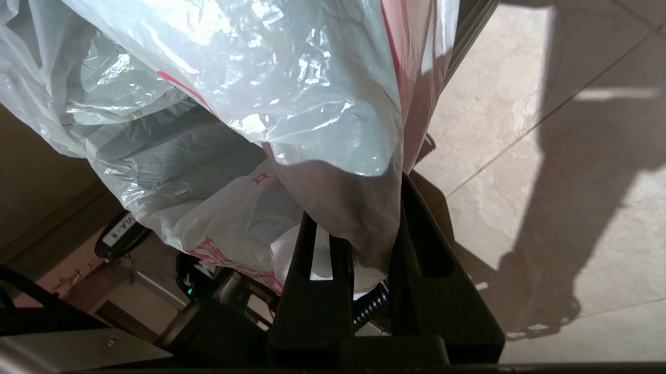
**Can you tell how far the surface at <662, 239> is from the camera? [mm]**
382

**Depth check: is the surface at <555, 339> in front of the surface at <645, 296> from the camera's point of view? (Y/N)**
N

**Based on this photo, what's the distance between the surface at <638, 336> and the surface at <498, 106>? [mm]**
416

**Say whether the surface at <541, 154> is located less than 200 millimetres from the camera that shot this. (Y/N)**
N

